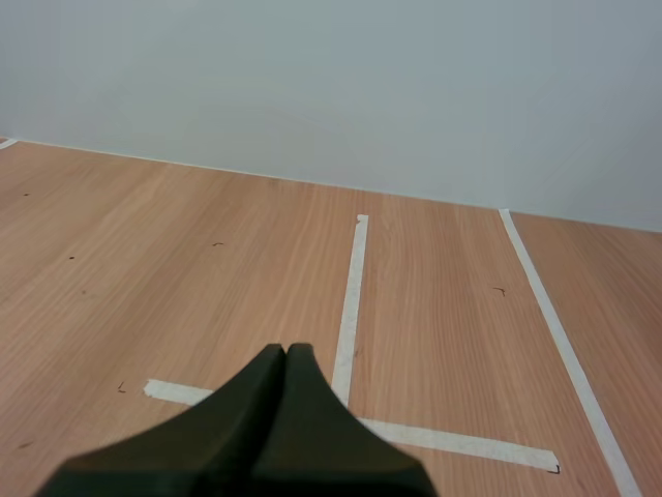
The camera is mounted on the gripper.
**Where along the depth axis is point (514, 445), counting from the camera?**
Approximately 236 mm.

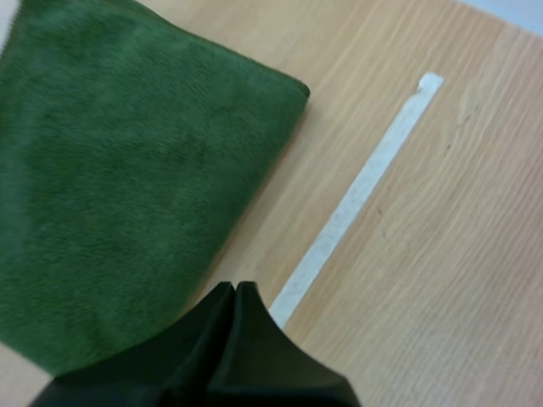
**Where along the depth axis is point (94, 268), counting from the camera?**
Approximately 165 mm.

